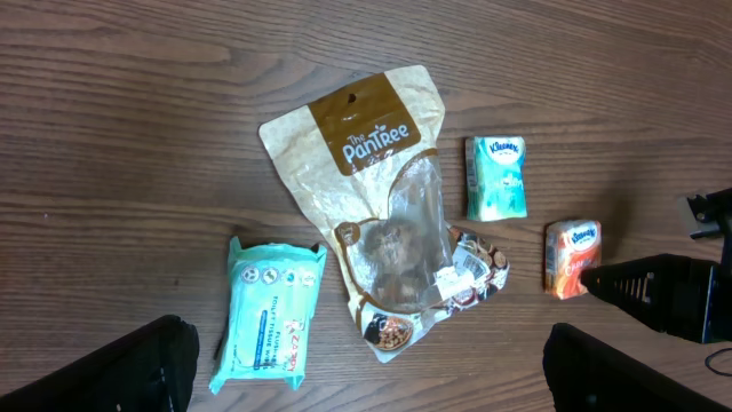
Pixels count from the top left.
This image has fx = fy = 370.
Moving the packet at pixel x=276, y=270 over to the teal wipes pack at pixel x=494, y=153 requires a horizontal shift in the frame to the right.
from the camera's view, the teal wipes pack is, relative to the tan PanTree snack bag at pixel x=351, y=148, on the right.
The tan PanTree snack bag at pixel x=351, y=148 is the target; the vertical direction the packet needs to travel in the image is up.
